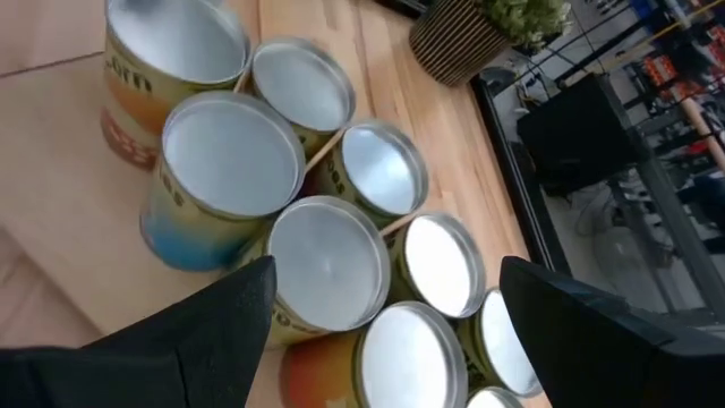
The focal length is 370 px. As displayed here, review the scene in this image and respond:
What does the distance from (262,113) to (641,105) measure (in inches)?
132.71

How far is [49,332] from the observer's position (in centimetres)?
21.6

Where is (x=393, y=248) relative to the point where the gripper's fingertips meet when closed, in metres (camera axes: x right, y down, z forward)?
(0.009, 0.007, 0.112)

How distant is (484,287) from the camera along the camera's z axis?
0.244 m

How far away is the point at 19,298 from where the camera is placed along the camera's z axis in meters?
0.215

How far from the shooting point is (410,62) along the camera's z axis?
0.571 metres

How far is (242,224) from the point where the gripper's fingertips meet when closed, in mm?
93

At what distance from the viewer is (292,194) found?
185mm

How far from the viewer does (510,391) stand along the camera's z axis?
0.714ft

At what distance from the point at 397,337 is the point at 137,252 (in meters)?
0.163

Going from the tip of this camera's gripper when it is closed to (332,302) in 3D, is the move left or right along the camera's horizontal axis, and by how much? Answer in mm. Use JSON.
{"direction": "left", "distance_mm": 24}

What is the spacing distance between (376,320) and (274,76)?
0.148m

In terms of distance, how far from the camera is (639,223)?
258.5 centimetres

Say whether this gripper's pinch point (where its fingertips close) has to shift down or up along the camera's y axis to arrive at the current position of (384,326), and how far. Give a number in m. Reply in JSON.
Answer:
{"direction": "down", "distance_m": 0.042}

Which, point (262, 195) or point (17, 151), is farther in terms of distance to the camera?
point (17, 151)

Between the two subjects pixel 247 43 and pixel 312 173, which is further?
pixel 312 173

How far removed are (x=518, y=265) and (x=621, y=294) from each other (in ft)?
9.717

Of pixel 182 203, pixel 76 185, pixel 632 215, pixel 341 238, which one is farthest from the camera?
pixel 632 215

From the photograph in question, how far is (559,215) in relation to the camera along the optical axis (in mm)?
2430

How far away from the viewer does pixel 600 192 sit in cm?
283.3

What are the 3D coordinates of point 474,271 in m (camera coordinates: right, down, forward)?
(0.076, 0.044, 0.245)

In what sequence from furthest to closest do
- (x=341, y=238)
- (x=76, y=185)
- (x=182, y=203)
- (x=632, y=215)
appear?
(x=632, y=215) → (x=76, y=185) → (x=341, y=238) → (x=182, y=203)

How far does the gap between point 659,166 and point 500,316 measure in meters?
2.765

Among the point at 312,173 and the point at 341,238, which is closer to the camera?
the point at 341,238

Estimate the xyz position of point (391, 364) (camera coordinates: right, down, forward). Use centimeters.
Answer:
(1.5, 7.6, 17.5)

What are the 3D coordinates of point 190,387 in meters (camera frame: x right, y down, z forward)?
(-0.029, 0.031, 0.062)

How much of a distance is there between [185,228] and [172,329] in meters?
0.131
